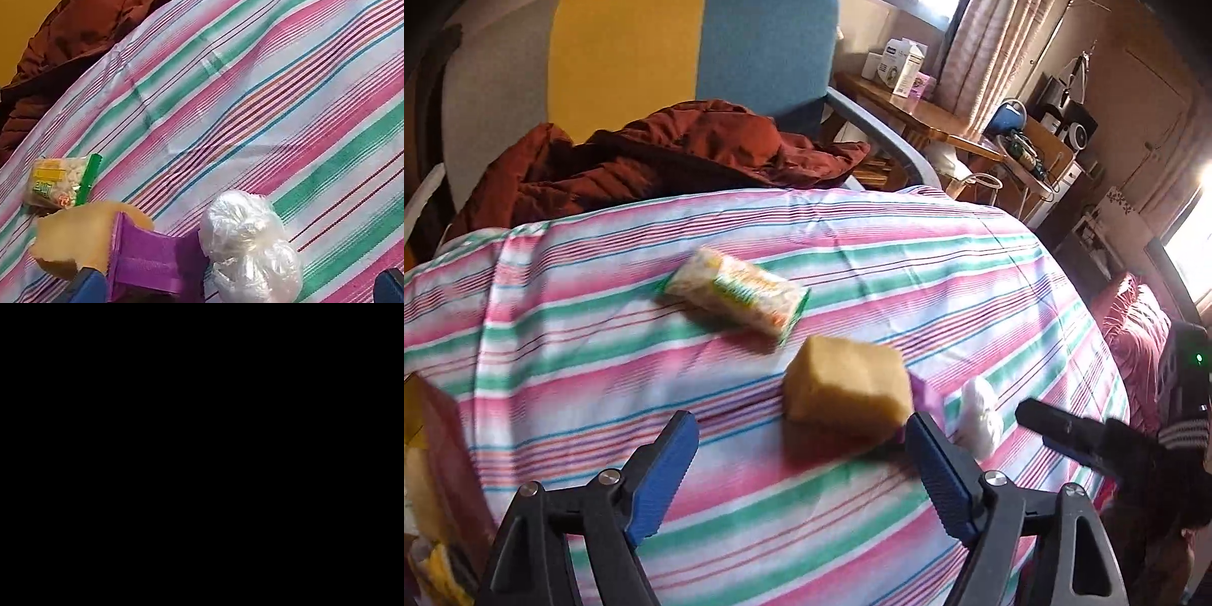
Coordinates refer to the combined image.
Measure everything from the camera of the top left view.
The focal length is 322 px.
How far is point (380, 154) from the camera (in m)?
0.171
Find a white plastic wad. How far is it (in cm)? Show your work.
Position in the image: (251, 262)
Endpoints: (212, 274), (286, 238)
Apparent size = √((286 - 212)² + (274 - 238)²) = 82 px
Actual size ≈ 4.0 cm
Depth = focal length × actual size / apparent size = 322 × 4.0 / 82 = 15.7 cm
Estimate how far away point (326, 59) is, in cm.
21.2
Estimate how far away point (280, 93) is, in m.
0.217
